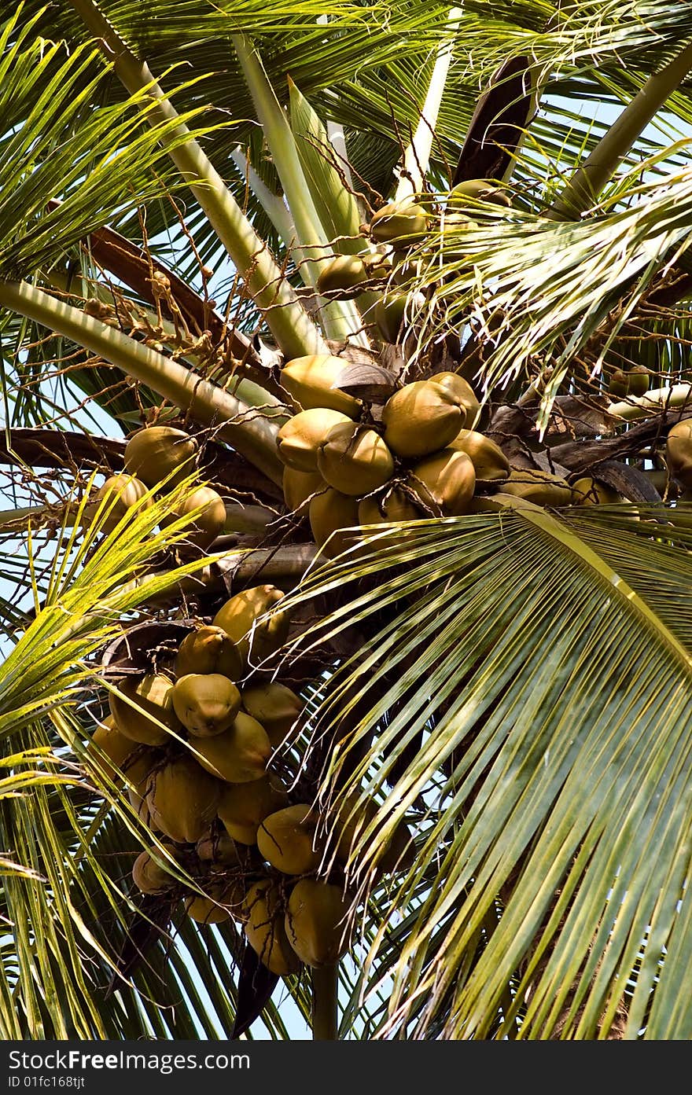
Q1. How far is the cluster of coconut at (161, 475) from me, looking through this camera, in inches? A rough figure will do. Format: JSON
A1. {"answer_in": 169}

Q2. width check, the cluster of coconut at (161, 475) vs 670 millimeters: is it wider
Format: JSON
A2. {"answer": false}

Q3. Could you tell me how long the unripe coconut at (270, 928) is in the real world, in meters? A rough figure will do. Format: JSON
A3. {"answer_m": 0.23}

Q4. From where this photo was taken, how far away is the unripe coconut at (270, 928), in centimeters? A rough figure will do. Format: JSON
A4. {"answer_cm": 432}

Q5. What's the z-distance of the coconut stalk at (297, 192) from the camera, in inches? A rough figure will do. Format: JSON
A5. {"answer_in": 196}

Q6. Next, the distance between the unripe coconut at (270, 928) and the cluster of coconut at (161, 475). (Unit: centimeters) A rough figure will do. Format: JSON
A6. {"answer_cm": 112}

